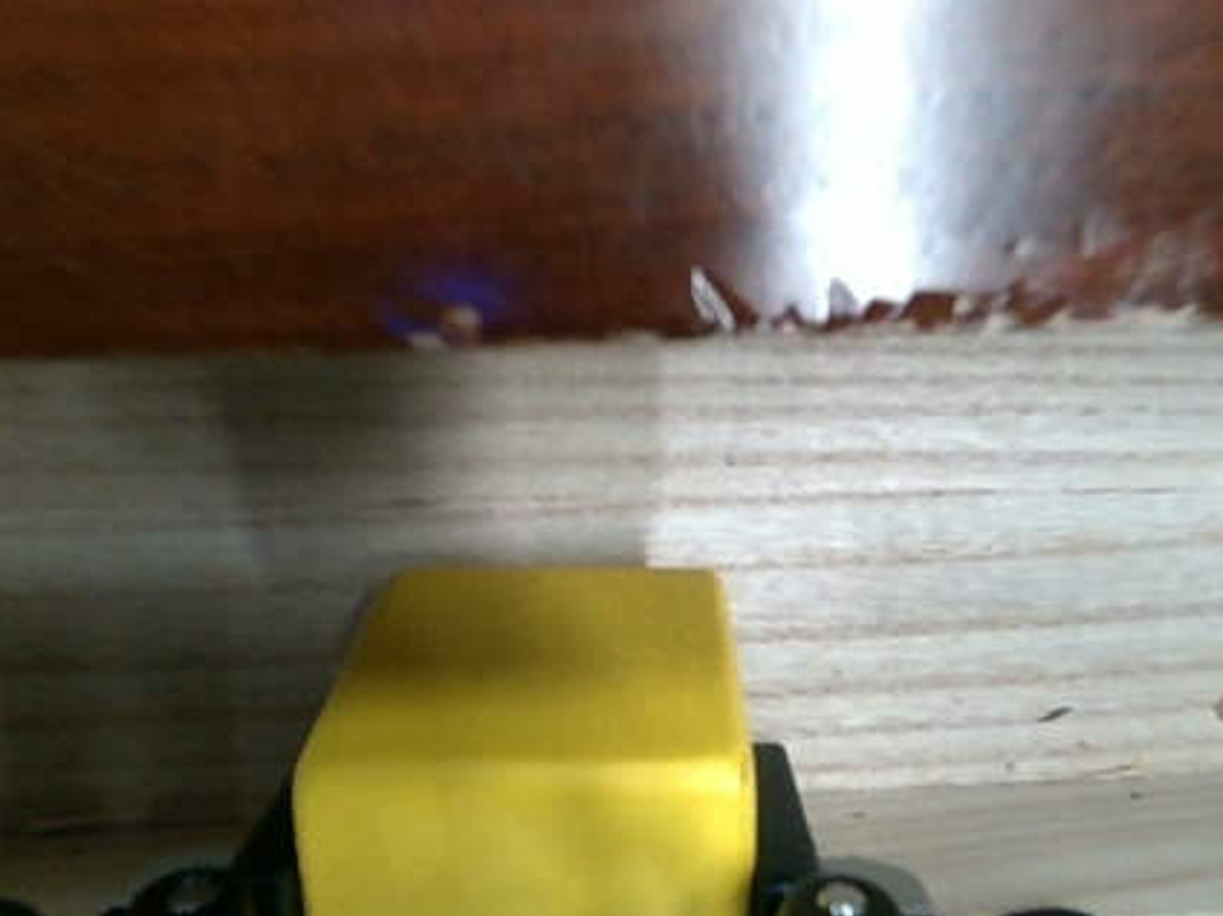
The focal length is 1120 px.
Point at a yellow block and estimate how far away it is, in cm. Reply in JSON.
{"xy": [527, 790], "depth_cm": 11.8}
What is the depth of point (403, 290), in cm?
9.1
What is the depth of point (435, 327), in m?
0.092
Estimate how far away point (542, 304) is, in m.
0.092
